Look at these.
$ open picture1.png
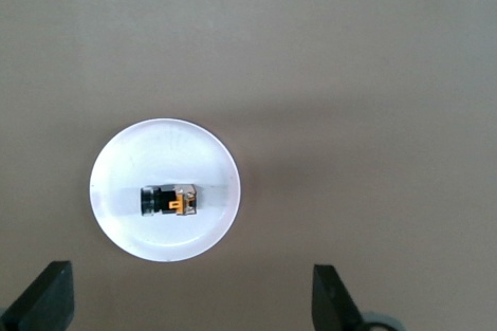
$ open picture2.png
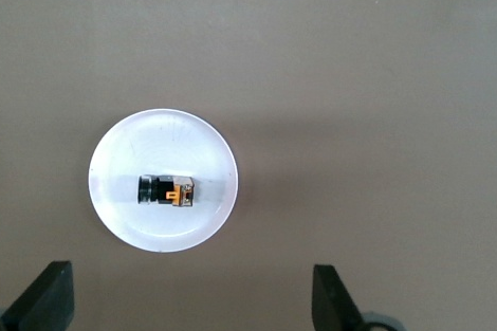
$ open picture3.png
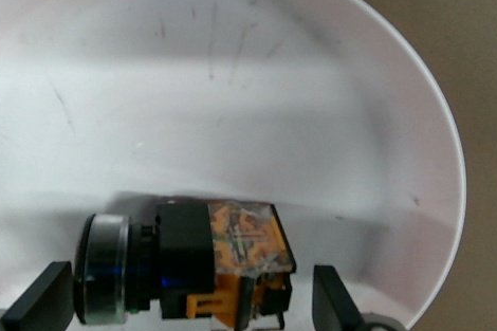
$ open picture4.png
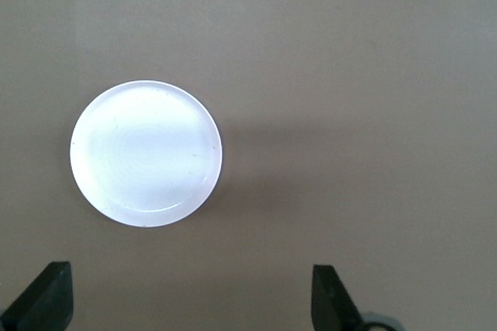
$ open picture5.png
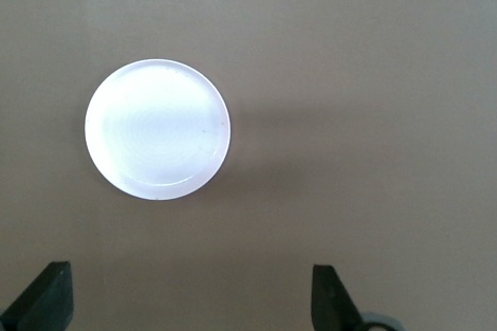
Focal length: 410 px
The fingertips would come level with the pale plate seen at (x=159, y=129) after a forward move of 15.0 in.
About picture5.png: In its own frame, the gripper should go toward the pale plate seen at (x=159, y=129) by 2.8 in left and 0.4 in up.
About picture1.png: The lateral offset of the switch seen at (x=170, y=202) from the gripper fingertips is 1.9 in left.
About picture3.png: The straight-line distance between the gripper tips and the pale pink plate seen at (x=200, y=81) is 3.1 in.
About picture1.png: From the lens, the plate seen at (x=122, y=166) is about 20.3 in away.
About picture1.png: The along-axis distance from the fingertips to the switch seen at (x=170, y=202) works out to 12.6 in.
